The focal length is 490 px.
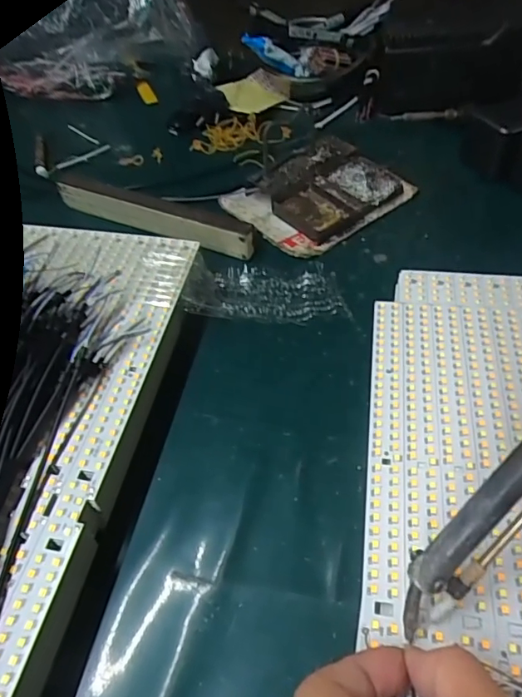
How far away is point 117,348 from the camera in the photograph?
312 mm

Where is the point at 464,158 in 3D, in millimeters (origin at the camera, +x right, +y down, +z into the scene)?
(197, -184, 479)

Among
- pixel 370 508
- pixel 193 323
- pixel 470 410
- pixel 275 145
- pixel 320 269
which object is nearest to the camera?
pixel 370 508

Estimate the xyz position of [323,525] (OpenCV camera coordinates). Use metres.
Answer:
(0.035, 0.098, 0.274)

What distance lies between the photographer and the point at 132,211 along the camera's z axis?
440mm

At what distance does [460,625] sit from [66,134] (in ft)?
1.85

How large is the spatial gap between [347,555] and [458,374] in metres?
0.12

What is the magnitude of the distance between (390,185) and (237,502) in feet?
1.04

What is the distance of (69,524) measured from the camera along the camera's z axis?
0.793 feet

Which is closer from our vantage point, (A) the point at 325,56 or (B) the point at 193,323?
(B) the point at 193,323

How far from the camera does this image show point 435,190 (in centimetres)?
47.5

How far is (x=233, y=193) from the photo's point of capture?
0.48 m

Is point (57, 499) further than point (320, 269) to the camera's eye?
No

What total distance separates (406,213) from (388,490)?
11.51 inches

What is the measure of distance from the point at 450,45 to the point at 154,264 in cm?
39.1

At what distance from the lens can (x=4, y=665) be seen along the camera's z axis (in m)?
0.20

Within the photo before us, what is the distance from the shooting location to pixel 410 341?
310 millimetres

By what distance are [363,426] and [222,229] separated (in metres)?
0.20

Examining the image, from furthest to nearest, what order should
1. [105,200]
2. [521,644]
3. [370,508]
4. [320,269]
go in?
[105,200]
[320,269]
[370,508]
[521,644]

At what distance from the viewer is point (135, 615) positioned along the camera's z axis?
25.1 cm

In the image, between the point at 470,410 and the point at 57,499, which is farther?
the point at 470,410

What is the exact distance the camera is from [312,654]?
23.7cm

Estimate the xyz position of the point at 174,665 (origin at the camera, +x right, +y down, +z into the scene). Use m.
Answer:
(-0.041, 0.151, 0.235)
